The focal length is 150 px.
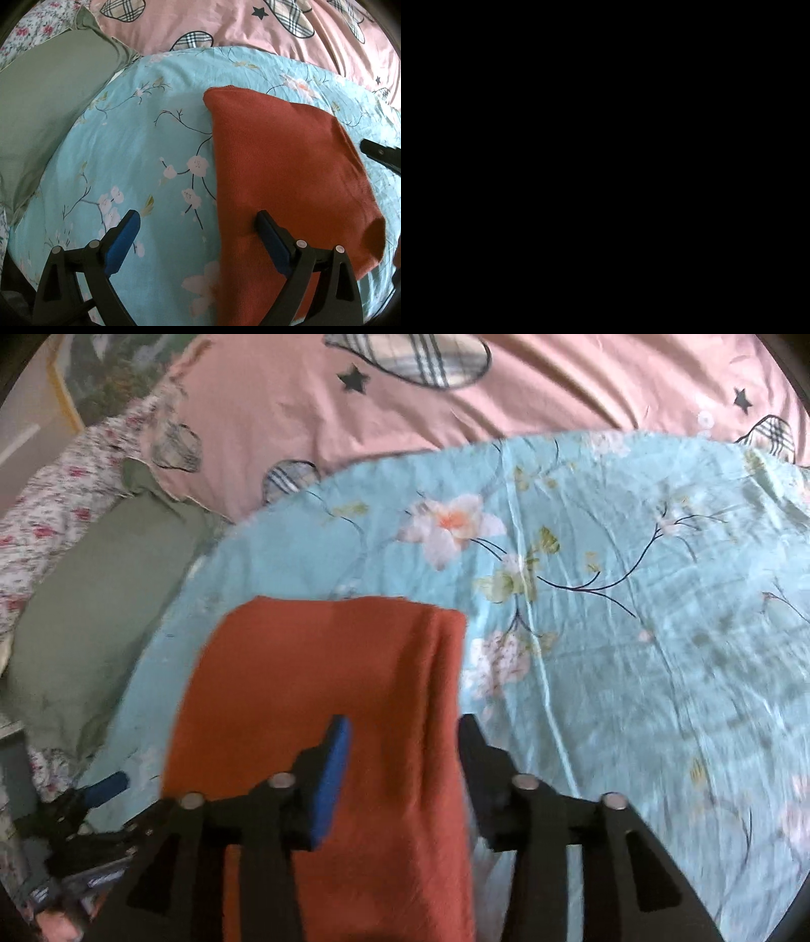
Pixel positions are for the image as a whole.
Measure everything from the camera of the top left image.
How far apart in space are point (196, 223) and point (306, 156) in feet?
0.47

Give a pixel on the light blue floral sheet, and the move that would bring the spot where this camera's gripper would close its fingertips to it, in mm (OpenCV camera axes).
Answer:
[140,151], offset (-81, -60, 81)

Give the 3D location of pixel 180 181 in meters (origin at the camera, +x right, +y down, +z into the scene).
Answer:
(-0.020, 0.016, 0.180)

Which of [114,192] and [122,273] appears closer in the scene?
[122,273]

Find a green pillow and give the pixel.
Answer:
(47, 110)

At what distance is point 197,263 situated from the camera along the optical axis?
0.13 meters

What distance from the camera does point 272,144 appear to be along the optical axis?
0.481 ft

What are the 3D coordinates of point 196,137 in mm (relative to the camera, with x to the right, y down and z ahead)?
(-1, -43, 214)

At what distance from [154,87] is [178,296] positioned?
34.8 centimetres

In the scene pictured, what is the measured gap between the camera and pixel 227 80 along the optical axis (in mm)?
282

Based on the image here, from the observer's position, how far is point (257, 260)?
0.305ft

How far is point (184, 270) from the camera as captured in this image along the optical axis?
0.12m

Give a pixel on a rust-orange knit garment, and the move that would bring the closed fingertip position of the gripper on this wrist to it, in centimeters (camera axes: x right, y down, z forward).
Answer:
(282, 174), offset (7.9, -2.9, -0.3)

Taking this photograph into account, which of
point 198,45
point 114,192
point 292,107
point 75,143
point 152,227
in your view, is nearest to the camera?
point 152,227

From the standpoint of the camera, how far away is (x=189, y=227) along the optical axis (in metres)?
0.15

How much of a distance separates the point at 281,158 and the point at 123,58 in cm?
50.2

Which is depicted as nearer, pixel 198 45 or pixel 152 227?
pixel 152 227

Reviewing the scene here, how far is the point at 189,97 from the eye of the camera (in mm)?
260

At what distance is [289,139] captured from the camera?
0.15 m

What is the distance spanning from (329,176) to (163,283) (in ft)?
0.68

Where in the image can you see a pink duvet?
(225, 23)
